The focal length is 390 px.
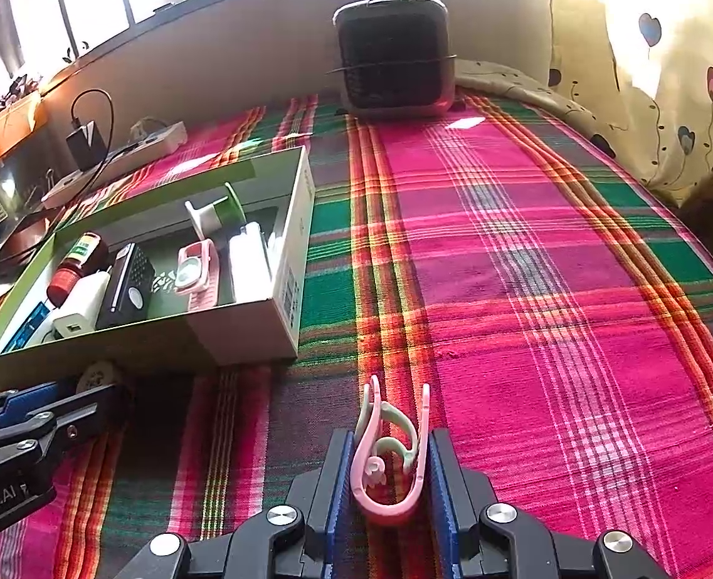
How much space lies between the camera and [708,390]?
0.357ft

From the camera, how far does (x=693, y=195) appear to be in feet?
1.13

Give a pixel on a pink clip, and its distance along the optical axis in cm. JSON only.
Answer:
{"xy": [389, 463], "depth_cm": 11.6}

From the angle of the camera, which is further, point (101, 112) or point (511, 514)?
point (101, 112)

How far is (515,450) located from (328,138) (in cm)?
32.3

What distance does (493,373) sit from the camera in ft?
0.45

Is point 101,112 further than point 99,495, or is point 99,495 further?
point 101,112

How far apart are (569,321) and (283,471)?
0.13 metres

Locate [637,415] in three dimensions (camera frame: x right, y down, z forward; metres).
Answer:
(0.106, 0.044, 0.111)

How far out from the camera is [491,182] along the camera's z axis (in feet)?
0.81

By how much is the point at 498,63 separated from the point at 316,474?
0.60 m

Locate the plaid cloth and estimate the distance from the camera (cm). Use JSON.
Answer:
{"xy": [545, 275], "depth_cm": 17.4}

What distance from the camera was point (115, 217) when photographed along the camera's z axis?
0.26 m

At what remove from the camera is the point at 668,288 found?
0.15m

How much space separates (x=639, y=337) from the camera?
0.14 meters

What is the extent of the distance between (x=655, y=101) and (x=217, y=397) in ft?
1.74

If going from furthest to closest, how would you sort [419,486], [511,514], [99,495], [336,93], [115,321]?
[336,93] > [115,321] > [99,495] > [419,486] > [511,514]

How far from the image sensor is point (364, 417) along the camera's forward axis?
12.3 cm

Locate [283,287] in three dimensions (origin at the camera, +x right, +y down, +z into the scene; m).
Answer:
(-0.030, -0.001, 0.157)
